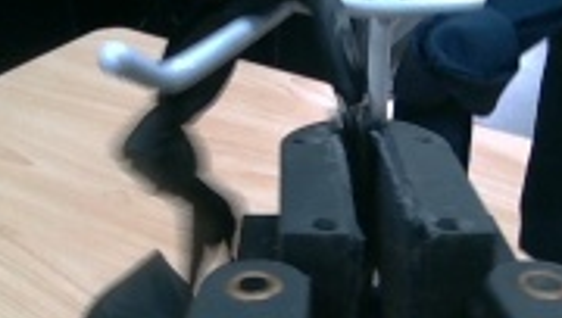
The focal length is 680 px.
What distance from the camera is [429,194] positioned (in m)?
0.084

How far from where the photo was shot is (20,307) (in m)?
0.343

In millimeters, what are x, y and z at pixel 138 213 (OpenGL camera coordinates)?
(-83, -32, -402)

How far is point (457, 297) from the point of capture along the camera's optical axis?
78 mm

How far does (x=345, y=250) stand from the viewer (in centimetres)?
7.9

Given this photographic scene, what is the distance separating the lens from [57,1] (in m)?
1.377

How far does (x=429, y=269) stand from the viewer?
77 mm

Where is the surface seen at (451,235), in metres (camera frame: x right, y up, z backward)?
(0.019, -0.009, -0.076)

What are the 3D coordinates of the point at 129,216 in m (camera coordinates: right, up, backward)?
(-0.088, -0.033, -0.400)

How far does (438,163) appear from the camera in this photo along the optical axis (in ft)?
0.302

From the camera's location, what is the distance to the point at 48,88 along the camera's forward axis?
0.537 meters

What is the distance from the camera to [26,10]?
1.329 m
